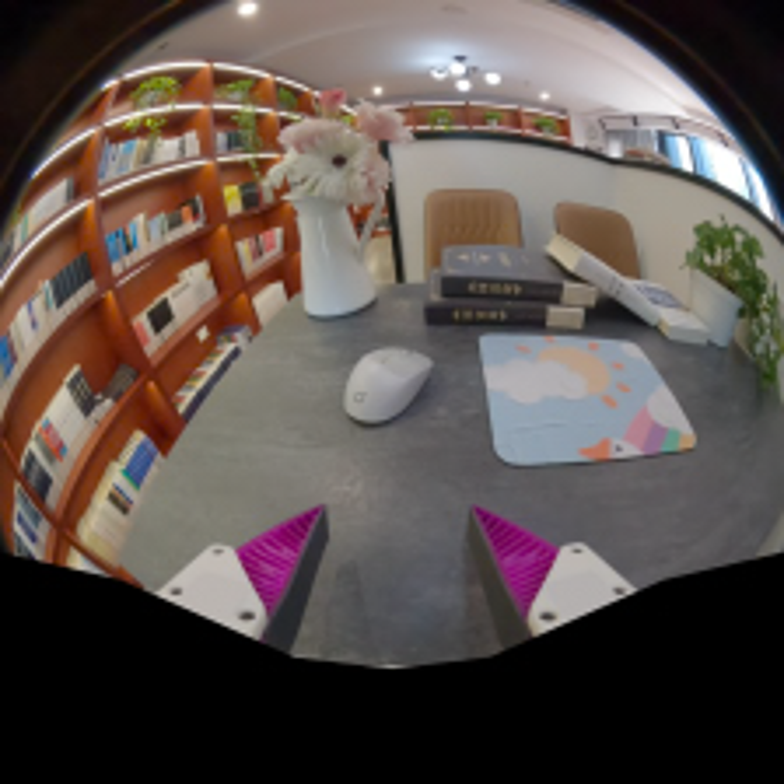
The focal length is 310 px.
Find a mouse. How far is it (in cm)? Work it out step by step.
Location: (386, 383)
Endpoints: (359, 367), (412, 401)
Span in the image = sqrt((412 - 359)^2 + (401 - 367)^2) = 63 px
Actual span: about 6.1 cm
Depth = focal length * actual span / span in the image = 310 * 6.1 / 63 = 30.0 cm
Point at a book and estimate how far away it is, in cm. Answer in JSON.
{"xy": [467, 271], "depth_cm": 40.1}
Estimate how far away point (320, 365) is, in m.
0.375
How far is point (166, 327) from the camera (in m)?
1.155
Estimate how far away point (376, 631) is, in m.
0.146
